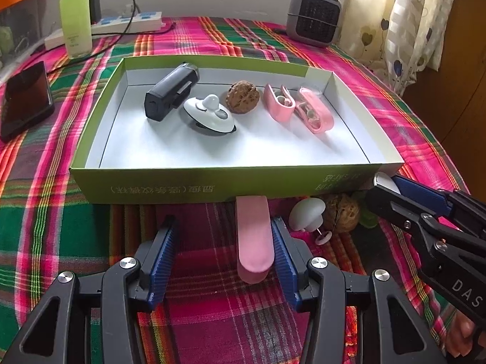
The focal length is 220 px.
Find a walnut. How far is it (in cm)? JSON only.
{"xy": [243, 96], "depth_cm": 18.3}
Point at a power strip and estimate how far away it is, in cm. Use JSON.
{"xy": [144, 22], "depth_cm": 33.2}
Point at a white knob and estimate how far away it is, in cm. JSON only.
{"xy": [211, 101], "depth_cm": 16.2}
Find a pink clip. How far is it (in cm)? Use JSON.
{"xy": [281, 104], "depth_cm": 18.8}
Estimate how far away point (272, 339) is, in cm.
8.8
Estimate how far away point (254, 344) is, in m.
0.086
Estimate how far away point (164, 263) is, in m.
0.088
